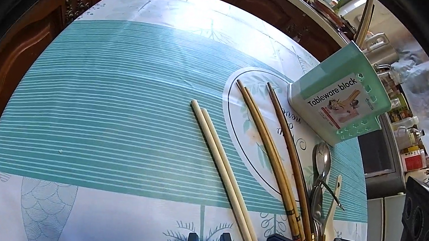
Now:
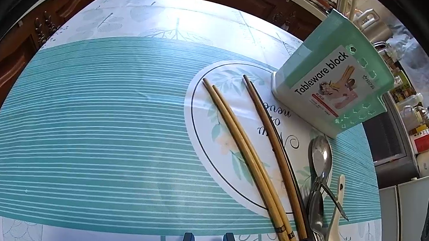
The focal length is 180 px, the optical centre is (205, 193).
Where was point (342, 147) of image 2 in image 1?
[339, 155]
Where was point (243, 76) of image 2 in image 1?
[267, 83]
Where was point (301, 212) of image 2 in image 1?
[306, 201]
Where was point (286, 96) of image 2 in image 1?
[300, 106]
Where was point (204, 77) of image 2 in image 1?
[237, 78]
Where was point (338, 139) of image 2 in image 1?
[336, 148]
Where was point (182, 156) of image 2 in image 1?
[220, 141]
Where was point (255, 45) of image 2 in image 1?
[276, 56]
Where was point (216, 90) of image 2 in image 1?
[247, 92]
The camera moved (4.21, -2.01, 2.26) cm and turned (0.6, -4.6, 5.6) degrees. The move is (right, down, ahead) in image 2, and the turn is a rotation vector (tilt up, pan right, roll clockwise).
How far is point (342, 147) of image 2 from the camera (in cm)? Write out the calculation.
Same point in image 1: (339, 155)
Lens distortion: too large to triangulate
Estimated depth: about 22.8 cm
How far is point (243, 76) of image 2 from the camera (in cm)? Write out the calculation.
Same point in image 1: (267, 83)
Lens distortion: too large to triangulate
Estimated depth: about 17.9 cm
